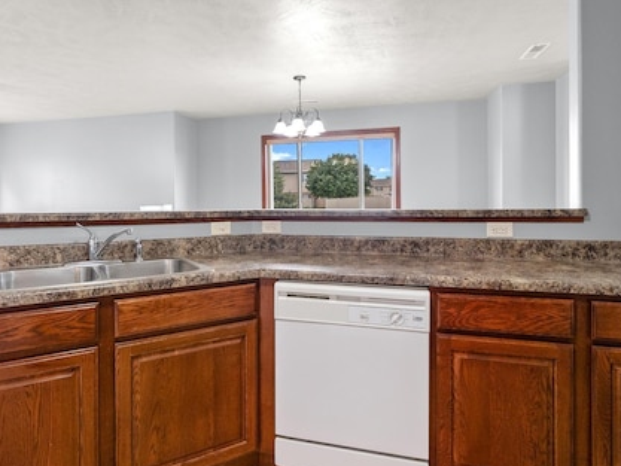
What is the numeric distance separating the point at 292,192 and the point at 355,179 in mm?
904

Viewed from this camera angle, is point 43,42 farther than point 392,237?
Yes

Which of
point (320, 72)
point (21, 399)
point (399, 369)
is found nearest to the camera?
point (21, 399)

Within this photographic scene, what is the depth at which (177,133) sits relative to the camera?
570 centimetres

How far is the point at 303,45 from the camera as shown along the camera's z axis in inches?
132

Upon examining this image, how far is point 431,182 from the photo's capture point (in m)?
5.55

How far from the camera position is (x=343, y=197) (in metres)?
6.04

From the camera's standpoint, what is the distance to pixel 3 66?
366 cm

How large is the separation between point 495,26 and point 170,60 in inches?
100

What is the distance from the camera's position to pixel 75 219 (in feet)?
6.39

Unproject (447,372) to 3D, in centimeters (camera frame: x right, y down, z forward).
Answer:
(50, 51, 164)

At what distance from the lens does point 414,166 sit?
560 centimetres

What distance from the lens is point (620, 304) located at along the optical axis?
1.47 metres

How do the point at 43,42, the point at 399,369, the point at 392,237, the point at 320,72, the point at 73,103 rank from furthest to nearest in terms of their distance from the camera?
1. the point at 73,103
2. the point at 320,72
3. the point at 43,42
4. the point at 392,237
5. the point at 399,369

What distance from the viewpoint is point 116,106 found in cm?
530

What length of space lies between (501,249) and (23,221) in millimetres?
2184

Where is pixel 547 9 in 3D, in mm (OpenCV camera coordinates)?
(1515, -1439, 2861)

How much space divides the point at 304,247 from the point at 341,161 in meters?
3.74

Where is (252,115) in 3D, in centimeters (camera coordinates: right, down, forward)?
(-82, -164, 600)

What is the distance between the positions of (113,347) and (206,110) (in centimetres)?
465

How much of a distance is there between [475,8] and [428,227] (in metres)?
1.58

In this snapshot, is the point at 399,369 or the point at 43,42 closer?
the point at 399,369
